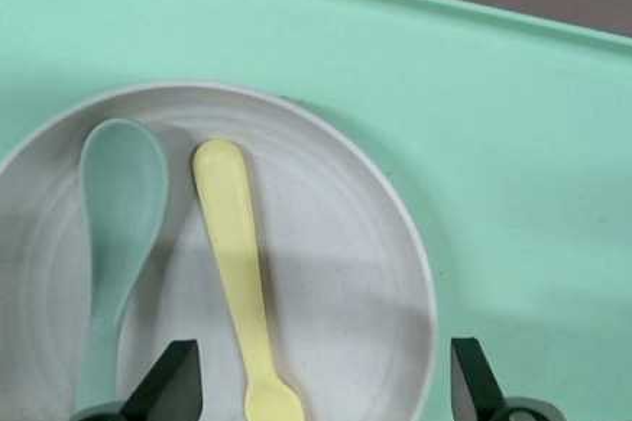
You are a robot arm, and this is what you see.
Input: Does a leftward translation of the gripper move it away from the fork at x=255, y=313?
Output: No.
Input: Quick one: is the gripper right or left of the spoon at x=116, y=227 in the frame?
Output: Right.
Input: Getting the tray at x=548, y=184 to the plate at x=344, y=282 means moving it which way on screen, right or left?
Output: Left.
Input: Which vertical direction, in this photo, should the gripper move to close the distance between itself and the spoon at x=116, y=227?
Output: Up.
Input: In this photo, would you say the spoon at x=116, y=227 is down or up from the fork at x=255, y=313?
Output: Up.
